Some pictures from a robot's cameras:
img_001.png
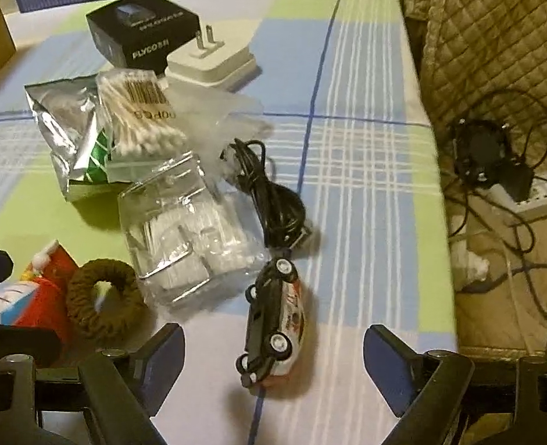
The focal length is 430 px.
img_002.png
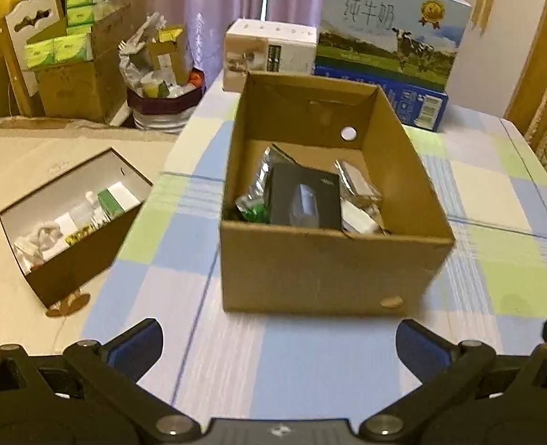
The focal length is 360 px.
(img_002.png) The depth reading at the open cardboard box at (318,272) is 316mm.
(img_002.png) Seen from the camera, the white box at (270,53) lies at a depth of 648mm.
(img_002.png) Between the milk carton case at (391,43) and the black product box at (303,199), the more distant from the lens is the milk carton case.
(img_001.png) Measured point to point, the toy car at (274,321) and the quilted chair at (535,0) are 650mm apart.
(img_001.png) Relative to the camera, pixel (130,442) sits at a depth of 60mm.
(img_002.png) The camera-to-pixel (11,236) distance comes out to 672mm.
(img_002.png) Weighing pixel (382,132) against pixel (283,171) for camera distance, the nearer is pixel (283,171).
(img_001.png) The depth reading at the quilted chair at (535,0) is 518mm.
